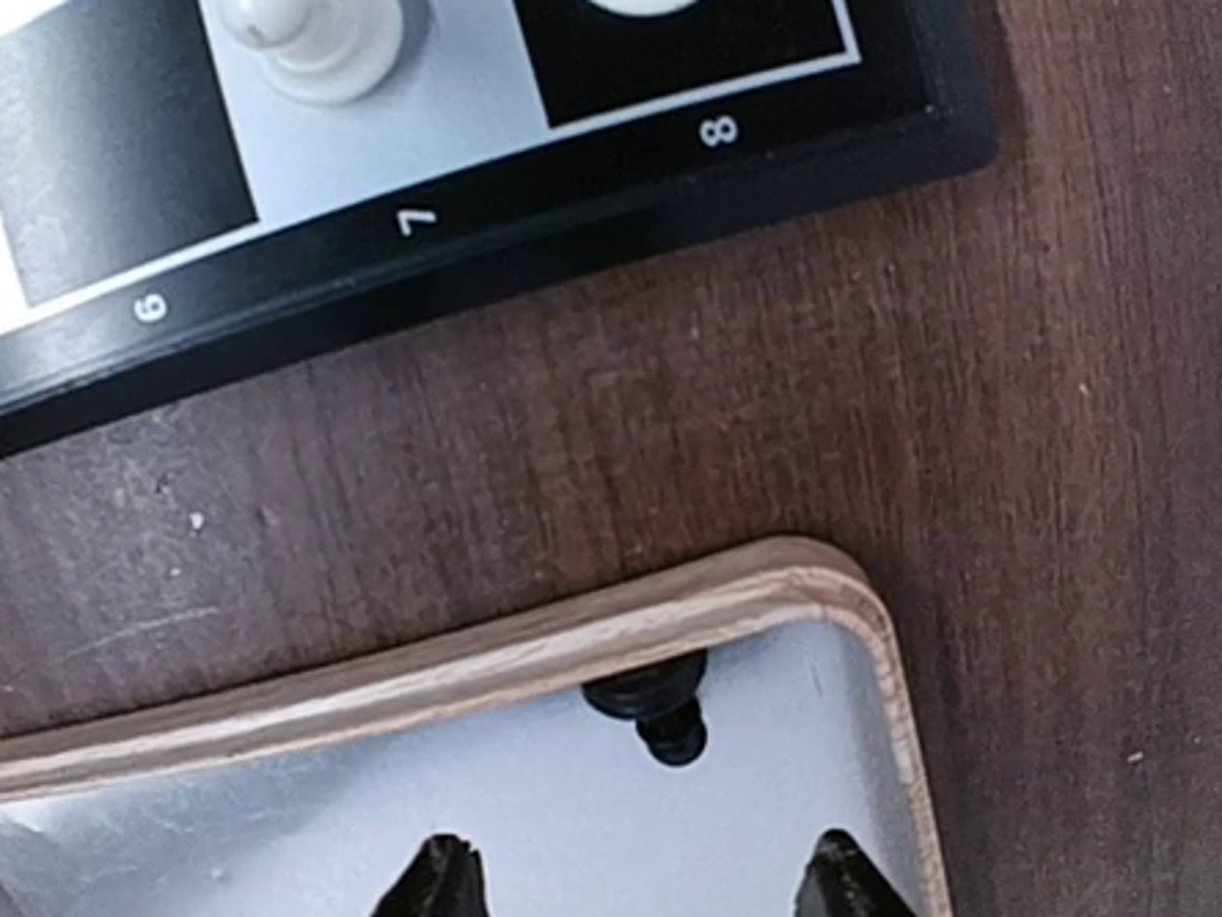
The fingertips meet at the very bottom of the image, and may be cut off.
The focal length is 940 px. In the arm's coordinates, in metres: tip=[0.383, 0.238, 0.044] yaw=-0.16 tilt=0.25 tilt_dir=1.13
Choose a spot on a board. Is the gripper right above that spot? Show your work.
Board: pixel (37, 210)
Spot straight below the gripper: (620, 733)
Offset right in the picture ~ -0.066 m
Offset up in the picture ~ 0.073 m
Picture right, in the arm's axes = (cos(yaw), sin(yaw)) = (cos(-0.16), sin(-0.16)) = (0.987, -0.159)
Picture up, in the arm's axes = (-sin(yaw), cos(yaw)) = (0.159, 0.987)
Move = offset right * picture right + offset up * picture up = -0.066 * (0.987, -0.159) + 0.073 * (0.159, 0.987) = (-0.054, 0.083) m
Target = tip + move = (0.383, 0.238) + (-0.054, 0.083) = (0.329, 0.321) m
Length of the move = sqrt((-0.054)**2 + 0.083**2) = 0.099 m
Lined up (within 0.02 m)? 0.099 >= 0.02, so no
